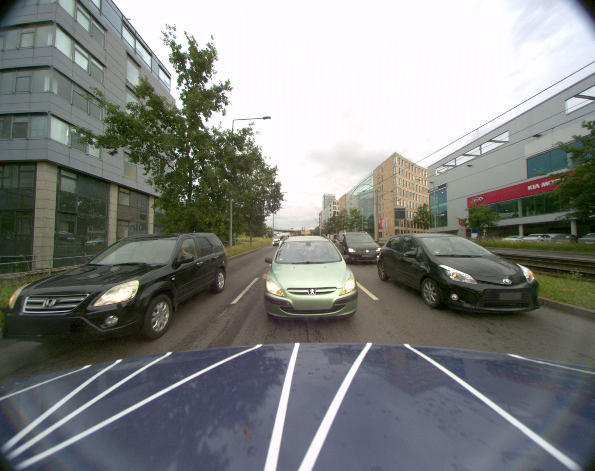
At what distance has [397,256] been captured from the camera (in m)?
5.71

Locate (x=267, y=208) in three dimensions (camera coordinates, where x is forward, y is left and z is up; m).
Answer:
(27.14, 3.74, 3.41)

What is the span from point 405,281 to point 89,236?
79.7ft

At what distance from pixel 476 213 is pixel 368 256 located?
26765 mm

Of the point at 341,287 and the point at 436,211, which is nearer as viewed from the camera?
the point at 341,287

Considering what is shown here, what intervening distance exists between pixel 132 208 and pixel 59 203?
674 cm

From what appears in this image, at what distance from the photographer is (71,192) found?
17.0 meters

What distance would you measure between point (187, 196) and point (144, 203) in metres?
14.7

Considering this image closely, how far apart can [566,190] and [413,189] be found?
6445 centimetres

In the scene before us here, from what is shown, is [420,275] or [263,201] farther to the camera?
[263,201]

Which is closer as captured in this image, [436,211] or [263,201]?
[263,201]

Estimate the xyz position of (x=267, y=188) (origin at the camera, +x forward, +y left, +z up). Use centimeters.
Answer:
(2673, 373, 590)

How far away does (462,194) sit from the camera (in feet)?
144

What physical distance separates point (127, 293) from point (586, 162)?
3066 cm

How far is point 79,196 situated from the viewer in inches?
692

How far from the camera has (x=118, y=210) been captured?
69.5ft

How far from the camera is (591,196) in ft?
63.2

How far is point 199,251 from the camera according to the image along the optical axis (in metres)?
5.11

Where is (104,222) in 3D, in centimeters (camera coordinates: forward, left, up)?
(1972, 1775, 116)

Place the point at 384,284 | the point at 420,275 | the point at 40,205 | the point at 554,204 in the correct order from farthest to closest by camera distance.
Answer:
the point at 554,204 > the point at 40,205 > the point at 384,284 > the point at 420,275

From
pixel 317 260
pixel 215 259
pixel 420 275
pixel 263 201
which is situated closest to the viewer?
pixel 420 275

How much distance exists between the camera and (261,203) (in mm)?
28979

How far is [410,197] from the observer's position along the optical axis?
244 ft
